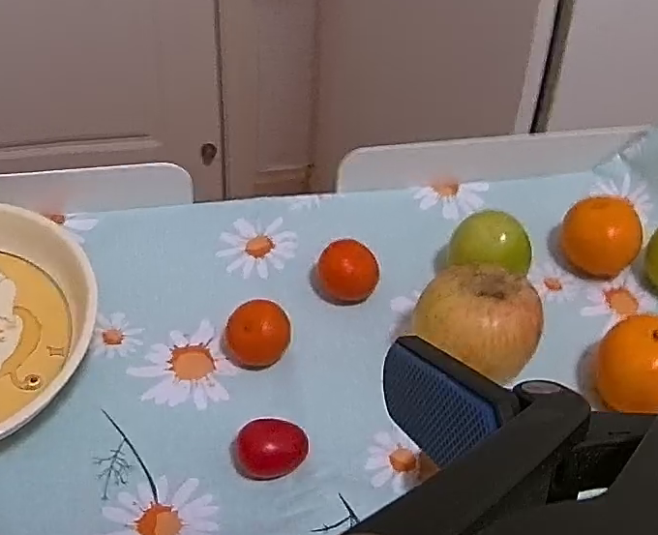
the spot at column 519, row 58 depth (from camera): 59.0 cm
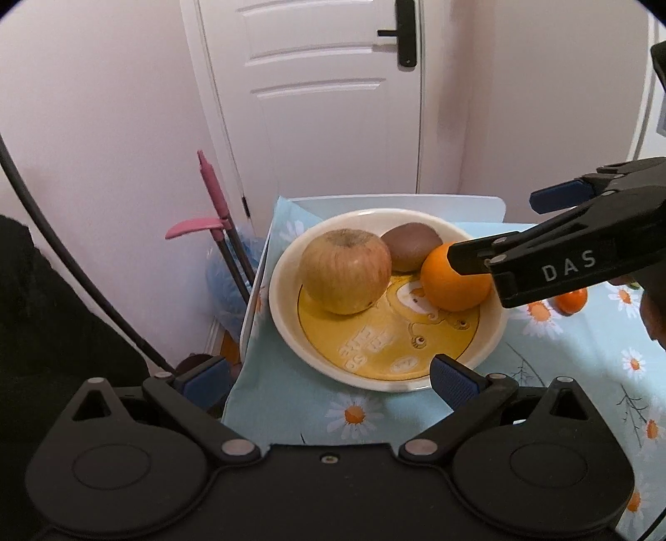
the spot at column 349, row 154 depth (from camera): 116.9 cm
